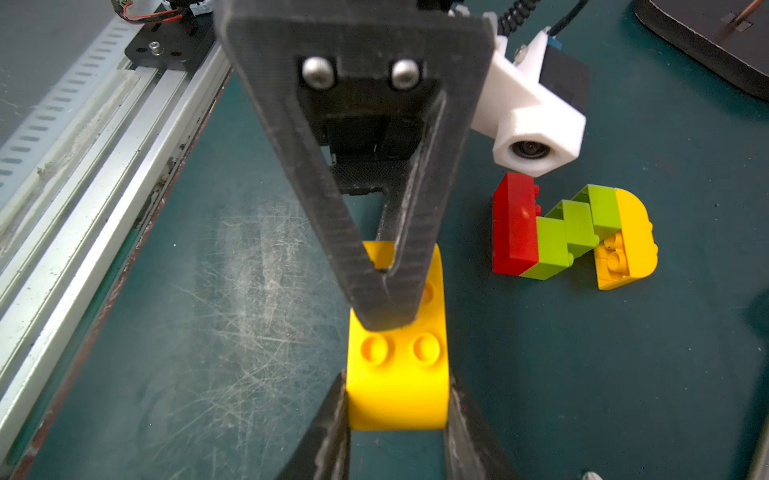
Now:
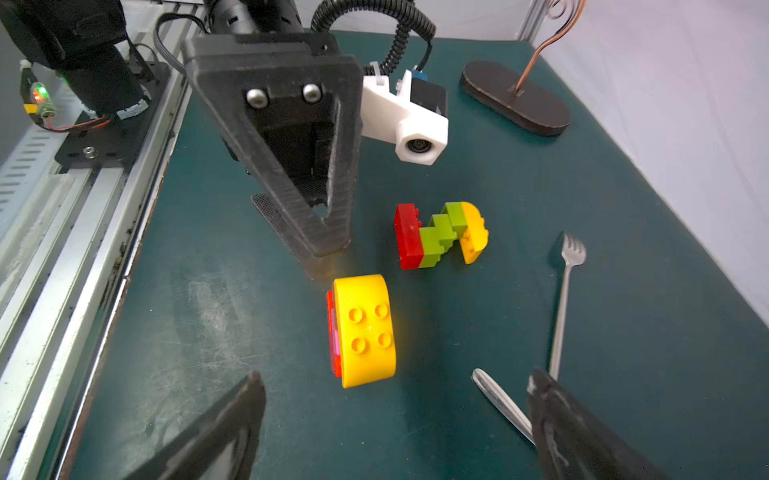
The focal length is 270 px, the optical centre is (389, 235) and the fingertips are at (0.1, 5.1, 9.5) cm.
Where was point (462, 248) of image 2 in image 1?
[597, 261]
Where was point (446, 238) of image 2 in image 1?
[581, 243]
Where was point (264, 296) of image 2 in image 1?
[300, 262]
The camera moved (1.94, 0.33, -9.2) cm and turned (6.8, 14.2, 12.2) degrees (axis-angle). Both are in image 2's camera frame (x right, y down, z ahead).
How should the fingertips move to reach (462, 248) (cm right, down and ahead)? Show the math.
Match in image 1: (597, 261)
Lens distortion: small
With the camera's turn undone = (597, 261) rotated by (-6.8, -14.2, -12.2) degrees = (511, 255)
Parallax in x = 511 - 462 = 49 px
Pixels from centre = 511 - 389 = 122 px
Depth = (focal length * move right - pixels from centre * move ahead) / parallax = (270 * 1.94 - 122 * (-9.2)) / 49 = (523.8 - (-1122.4)) / 49 = 1646.2 / 49 = 33.6 cm
Right of the camera = (x - centre x) * depth / focal length = (462 - 389) * 33.6 / 270 = 9.1 cm
Down from the camera = (y - centre y) * depth / focal length = (248 - 235) * 33.6 / 270 = 1.6 cm
Offset = (right, down, depth) - fingertips = (9.1, 1.6, 33.6) - (0.1, 5.1, 9.5) = (9.0, -3.5, 24.1) cm
Between the fingers? no
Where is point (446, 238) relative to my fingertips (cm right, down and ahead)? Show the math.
Match in image 1: (581, 243)
Lens distortion: small
With the camera's turn undone = (581, 243) rotated by (-6.8, -14.2, -12.2) degrees = (495, 243)
Parallax in x = 495 - 446 = 49 px
Pixels from centre = 495 - 389 = 106 px
Depth = (focal length * move right - pixels from centre * move ahead) / parallax = (270 * 1.94 - 106 * (-9.2)) / 49 = (523.8 - (-975.2)) / 49 = 1499 / 49 = 30.6 cm
Right of the camera = (x - centre x) * depth / focal length = (446 - 389) * 30.6 / 270 = 6.5 cm
Down from the camera = (y - centre y) * depth / focal length = (238 - 235) * 30.6 / 270 = 0.3 cm
Offset = (right, down, depth) - fingertips = (6.5, 0.3, 30.6) - (0.1, 5.1, 9.5) = (6.4, -4.8, 21.1) cm
Between the fingers? no
